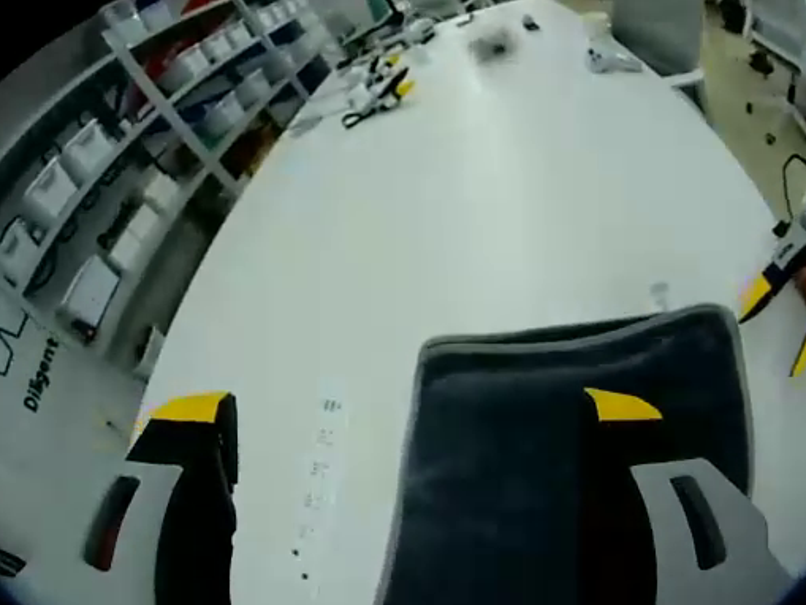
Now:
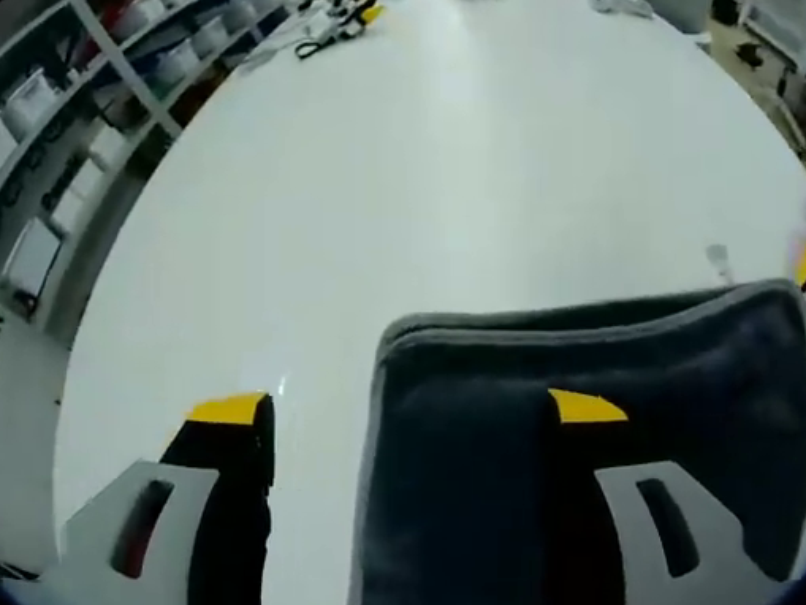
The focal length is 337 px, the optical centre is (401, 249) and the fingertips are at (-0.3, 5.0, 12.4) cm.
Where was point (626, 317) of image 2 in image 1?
[580, 334]
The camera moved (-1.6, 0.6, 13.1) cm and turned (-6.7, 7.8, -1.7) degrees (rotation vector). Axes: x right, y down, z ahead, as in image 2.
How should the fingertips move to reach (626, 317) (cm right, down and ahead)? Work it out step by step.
Match in image 1: (580, 334)
Lens distortion: too large to triangulate
Depth by eye: about 17.5 cm
Right of the camera: about 14.2 cm
Down from the camera: about 4.3 cm
Offset = (right, down, depth) - fingertips = (14.2, 4.3, 17.5) - (-0.3, 5.0, 12.4) = (14.5, -0.7, 5.1) cm
Between the fingers? no
